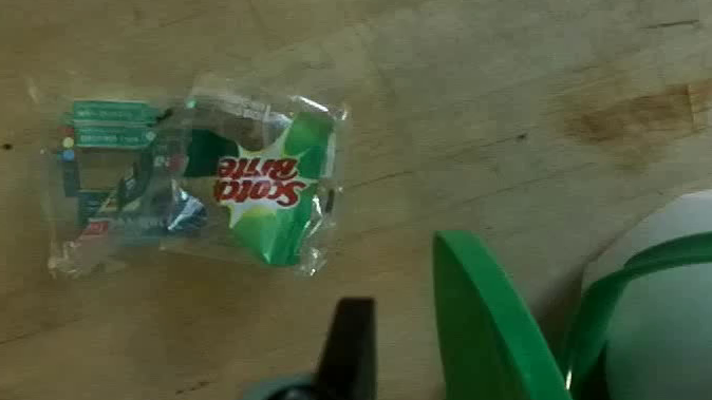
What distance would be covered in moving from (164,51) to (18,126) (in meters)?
0.075

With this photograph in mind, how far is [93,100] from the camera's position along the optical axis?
35.5 cm

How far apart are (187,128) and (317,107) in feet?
0.185

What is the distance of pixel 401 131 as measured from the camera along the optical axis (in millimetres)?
355

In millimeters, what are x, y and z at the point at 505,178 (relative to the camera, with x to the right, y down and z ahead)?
(70, -10, 360)

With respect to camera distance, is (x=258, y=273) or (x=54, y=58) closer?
(x=54, y=58)

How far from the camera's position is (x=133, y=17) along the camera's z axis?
34.4 centimetres

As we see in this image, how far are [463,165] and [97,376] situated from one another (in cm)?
21.5

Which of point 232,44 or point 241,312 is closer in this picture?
point 232,44

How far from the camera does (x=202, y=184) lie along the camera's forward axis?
1.157 ft

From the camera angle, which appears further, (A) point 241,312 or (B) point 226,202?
(A) point 241,312

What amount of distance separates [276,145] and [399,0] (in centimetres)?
8.2

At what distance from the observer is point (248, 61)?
348 millimetres

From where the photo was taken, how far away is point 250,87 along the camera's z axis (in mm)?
351

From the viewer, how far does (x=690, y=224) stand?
1.019 feet

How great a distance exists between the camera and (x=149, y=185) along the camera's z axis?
33.6 cm

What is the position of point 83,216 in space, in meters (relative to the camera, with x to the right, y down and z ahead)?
(-0.119, 0.008, 0.357)
